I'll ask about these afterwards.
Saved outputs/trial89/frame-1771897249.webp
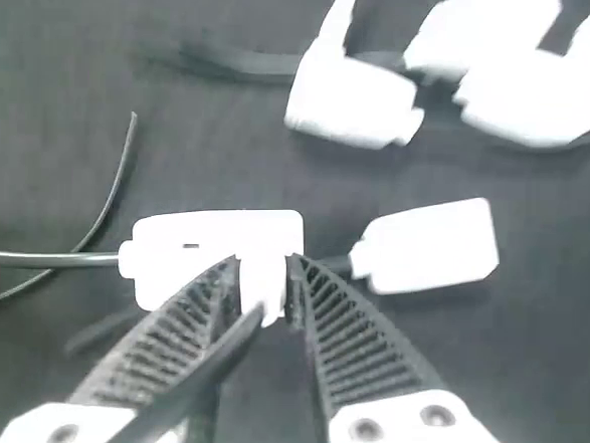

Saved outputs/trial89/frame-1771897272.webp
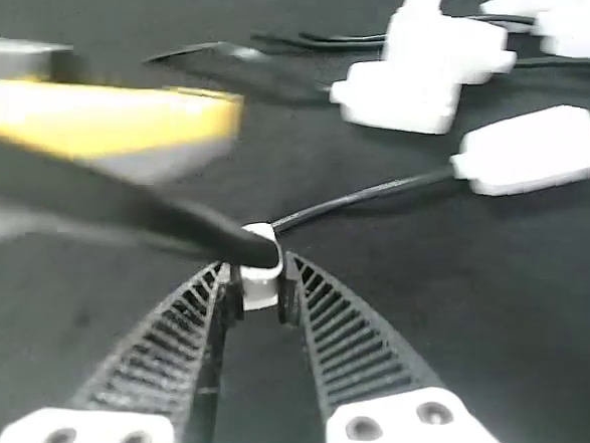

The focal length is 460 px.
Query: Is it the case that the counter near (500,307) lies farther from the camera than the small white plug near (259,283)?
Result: yes
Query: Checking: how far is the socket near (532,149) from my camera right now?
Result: Somewhere near 8.0 in.
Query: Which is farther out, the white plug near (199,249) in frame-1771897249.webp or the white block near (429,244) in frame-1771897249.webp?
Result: The white block, it's more distant.
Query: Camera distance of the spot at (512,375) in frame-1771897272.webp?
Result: 7.5 in from the camera.
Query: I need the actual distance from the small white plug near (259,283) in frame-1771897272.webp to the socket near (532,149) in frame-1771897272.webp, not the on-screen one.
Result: ~5.8 in
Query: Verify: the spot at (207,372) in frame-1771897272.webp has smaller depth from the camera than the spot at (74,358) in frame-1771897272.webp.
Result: yes
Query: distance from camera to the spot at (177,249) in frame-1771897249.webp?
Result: 5.4 in.
